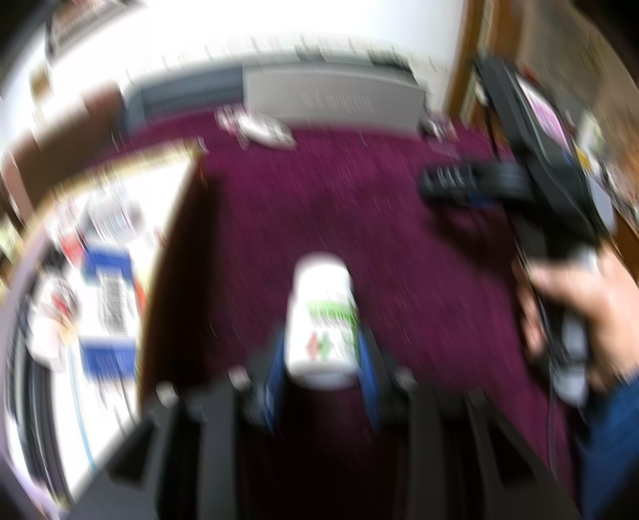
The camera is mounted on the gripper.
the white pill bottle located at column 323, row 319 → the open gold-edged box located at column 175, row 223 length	10.6 cm
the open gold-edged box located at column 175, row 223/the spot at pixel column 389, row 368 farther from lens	The open gold-edged box located at column 175, row 223
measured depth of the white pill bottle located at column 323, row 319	10.2 cm
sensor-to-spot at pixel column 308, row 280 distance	12.1 cm
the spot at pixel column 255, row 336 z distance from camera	12.7 cm
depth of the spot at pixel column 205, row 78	90.4 cm
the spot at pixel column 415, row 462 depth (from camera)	4.3 cm
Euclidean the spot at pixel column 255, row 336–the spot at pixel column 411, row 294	10.0 cm
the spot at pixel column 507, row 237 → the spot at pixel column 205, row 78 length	146.8 cm
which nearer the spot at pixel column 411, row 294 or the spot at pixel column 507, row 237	The spot at pixel column 411, row 294
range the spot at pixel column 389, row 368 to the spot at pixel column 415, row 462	4.2 cm
